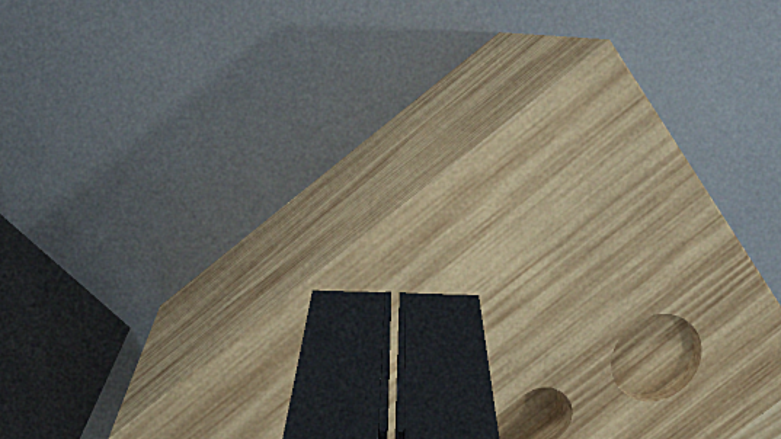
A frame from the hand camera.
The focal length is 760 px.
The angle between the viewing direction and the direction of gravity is 17°.
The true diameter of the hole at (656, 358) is 2 centimeters.
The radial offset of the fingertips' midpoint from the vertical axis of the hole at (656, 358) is 7 centimeters.
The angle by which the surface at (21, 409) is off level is 90°.
